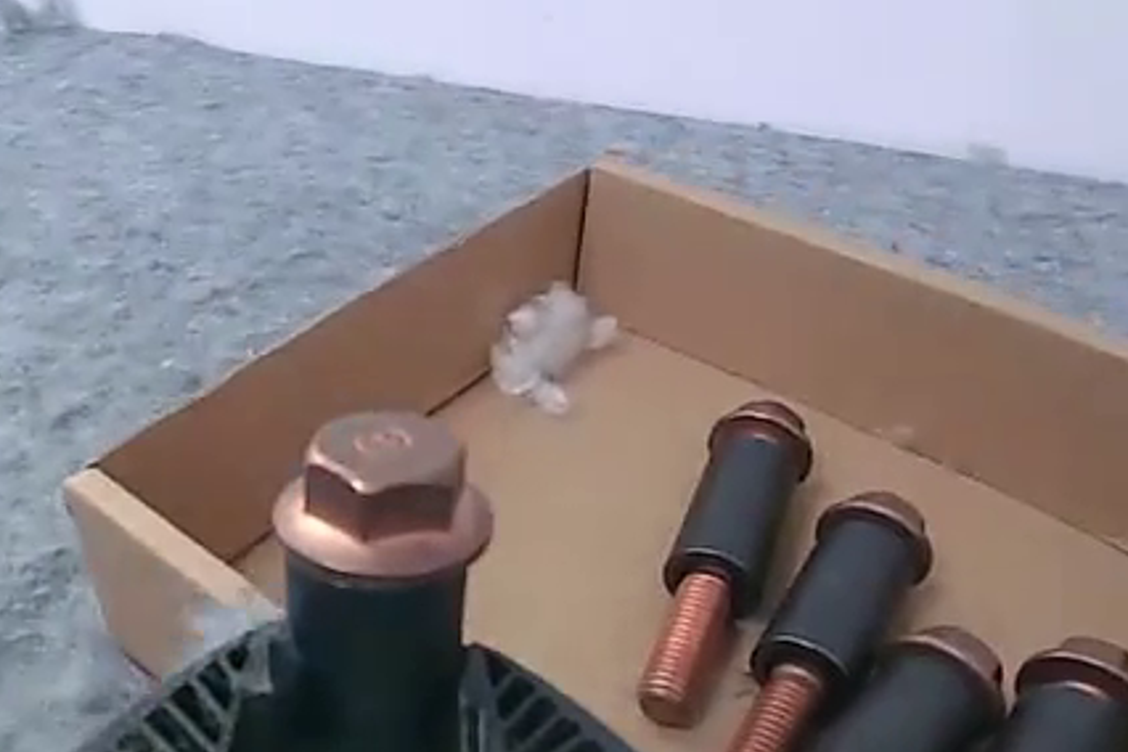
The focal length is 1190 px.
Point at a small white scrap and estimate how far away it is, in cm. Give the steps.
Position in the image: (554, 327)
Edge pixels: (517, 395), (580, 297)
Span in the image = sqrt((580 - 517)^2 + (395 - 297)^2) = 117 px
True span ≈ 2.8 cm
Distance from the camera = focal length * true span / span in the image = 1190 * 2.8 / 117 = 28.5 cm
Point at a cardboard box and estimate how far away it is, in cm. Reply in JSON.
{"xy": [1084, 472], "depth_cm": 23.2}
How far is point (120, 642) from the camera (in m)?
0.21
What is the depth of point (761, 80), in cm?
41.1
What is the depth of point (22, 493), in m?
0.25
